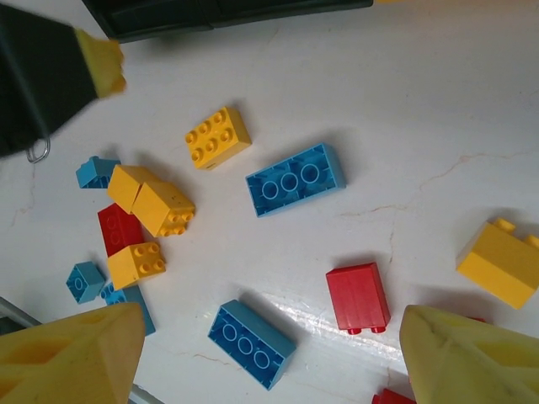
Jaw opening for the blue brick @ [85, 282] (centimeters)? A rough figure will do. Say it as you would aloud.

four centimetres

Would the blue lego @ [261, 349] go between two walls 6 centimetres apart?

yes

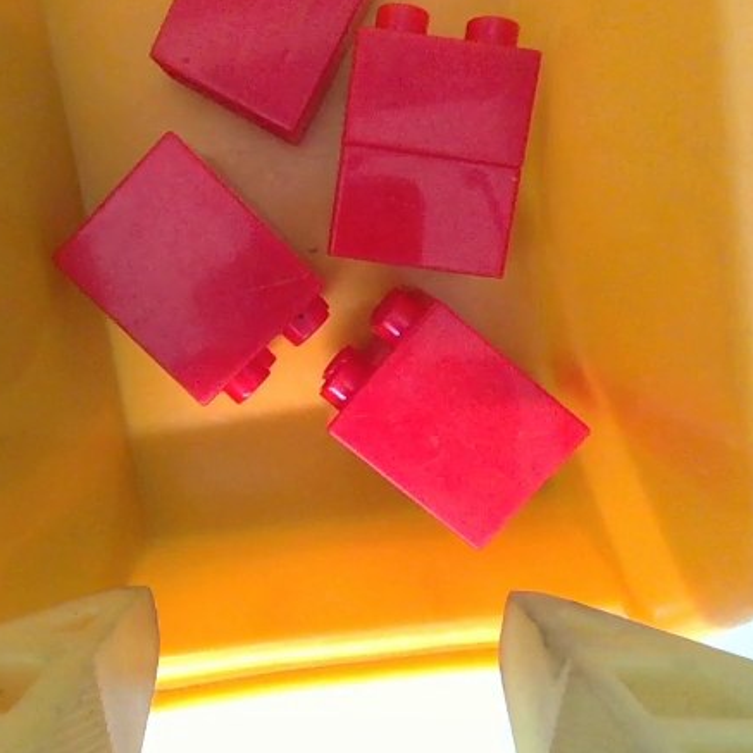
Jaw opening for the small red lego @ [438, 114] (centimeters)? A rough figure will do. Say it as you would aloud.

three centimetres

